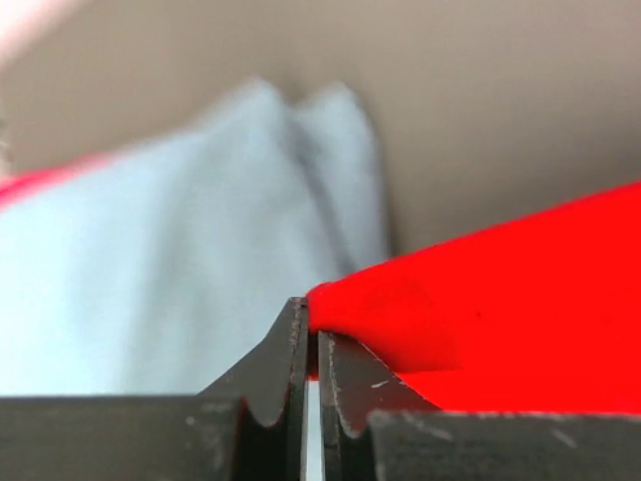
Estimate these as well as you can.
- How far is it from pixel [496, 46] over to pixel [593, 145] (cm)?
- 6.1 centimeters
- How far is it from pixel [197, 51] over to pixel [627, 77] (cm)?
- 22.3 centimeters
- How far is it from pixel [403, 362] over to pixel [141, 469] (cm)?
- 9.3 centimeters
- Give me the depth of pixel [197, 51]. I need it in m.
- 0.299 meters
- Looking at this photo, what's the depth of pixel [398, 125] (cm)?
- 24.7 centimeters
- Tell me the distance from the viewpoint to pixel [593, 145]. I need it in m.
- 0.211 meters
